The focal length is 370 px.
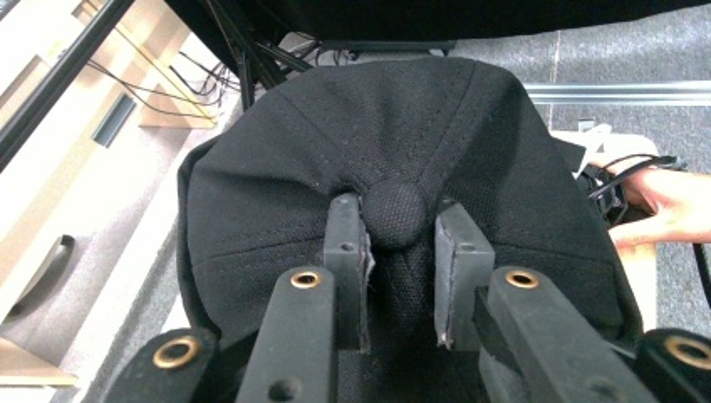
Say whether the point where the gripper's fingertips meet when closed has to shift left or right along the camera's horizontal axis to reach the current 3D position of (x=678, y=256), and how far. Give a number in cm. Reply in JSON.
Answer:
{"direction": "right", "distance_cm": 79.6}

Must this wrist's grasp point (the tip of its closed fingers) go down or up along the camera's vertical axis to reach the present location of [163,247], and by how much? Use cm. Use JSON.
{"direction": "down", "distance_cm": 17.8}

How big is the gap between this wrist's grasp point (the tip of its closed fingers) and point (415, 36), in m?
1.45

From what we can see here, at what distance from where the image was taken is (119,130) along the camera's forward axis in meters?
1.36

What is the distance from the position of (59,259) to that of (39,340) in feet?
1.17

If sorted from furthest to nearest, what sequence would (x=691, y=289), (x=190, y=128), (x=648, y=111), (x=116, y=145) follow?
(x=190, y=128), (x=116, y=145), (x=648, y=111), (x=691, y=289)

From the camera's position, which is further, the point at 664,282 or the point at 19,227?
the point at 19,227

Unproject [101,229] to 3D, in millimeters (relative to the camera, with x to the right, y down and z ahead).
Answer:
(-1158, 125, 1644)

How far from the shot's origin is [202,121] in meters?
1.70

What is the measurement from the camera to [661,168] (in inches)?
13.78

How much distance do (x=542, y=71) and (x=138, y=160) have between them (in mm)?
1822

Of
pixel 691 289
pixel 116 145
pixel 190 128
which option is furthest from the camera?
pixel 190 128

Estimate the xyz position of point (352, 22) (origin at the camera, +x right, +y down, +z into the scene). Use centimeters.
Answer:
(-1.1, -70.7, 143.4)

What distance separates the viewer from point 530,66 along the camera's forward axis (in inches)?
51.10

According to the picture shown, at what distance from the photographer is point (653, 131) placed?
3.468ft

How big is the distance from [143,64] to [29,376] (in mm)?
1164

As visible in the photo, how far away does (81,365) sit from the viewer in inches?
52.47

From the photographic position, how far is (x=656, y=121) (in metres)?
1.07

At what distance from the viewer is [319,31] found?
1.53 m

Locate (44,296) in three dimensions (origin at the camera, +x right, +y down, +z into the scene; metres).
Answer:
(-1.355, 0.411, 1.571)

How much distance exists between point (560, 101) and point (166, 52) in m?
1.51

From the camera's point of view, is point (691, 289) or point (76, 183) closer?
point (691, 289)

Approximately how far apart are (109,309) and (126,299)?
0.264 feet

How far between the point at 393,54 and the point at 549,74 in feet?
1.99

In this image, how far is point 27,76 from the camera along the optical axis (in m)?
1.12

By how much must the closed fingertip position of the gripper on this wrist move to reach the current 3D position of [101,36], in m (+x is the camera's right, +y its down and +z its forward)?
(-0.717, -0.468, 0.890)
